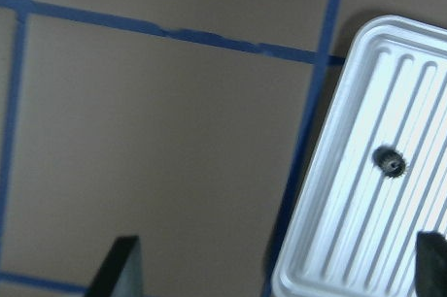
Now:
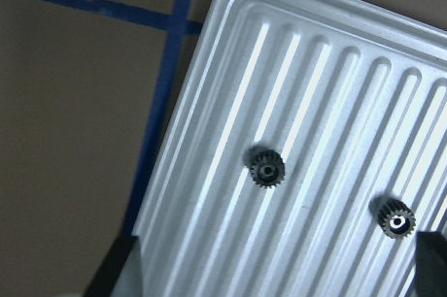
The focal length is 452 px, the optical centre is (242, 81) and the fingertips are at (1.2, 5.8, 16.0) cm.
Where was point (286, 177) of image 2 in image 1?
[405, 170]
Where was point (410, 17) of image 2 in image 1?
out of view
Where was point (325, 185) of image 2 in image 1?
[434, 174]
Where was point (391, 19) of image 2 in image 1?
out of view
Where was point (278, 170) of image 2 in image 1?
[401, 164]
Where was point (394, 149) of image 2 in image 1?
out of view
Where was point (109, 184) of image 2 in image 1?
[269, 183]
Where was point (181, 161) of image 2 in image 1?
[325, 161]
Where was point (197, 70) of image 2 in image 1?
[339, 94]
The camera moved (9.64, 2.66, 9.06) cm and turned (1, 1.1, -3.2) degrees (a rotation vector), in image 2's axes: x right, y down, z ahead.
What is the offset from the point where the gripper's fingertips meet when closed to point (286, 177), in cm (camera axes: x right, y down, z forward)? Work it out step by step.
Same point in image 1: (405, 170)
Lens distortion: small
Without the rotation = (405, 170) rotated by (-1, -1.1, 3.2) degrees = (390, 186)
Shift in x = 390 − 286 = 104 px
Pixels from centre = 390 − 242 = 148 px
Depth = (focal length × move right − pixels from centre × move ahead) ÷ shift = (452 × 9.64 − 148 × 9.06) ÷ 104 = (4357.28 − 1340.88) ÷ 104 = 3016.4 ÷ 104 = 29.0 cm
Right of the camera = (x − centre x) × depth ÷ focal length = (286 − 242) × 29.0 ÷ 452 = 2.8 cm
Down from the camera = (y − centre y) × depth ÷ focal length = (177 − 81) × 29.0 ÷ 452 = 6.2 cm
Offset = (right, down, depth) − fingertips = (2.8, 6.2, 29.0) − (1.2, 5.8, 16.0) = (1.6, 0.4, 13.0) cm
Between the fingers? no
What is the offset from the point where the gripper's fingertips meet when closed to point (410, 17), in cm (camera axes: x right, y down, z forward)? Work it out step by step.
Same point in image 1: out of view, so can't triangulate
Depth ≈ 27.3 cm
Right of the camera = (x − centre x) × depth ÷ focal length = (410 − 242) × 27.3 ÷ 452 = 10.1 cm
Down from the camera = (y − centre y) × depth ÷ focal length = (17 − 81) × 27.3 ÷ 452 = -3.9 cm
Offset = (right, down, depth) − fingertips = (10.1, -3.9, 27.3) − (1.2, 5.8, 16.0) = (8.9, -9.7, 11.3) cm
Between the fingers? no
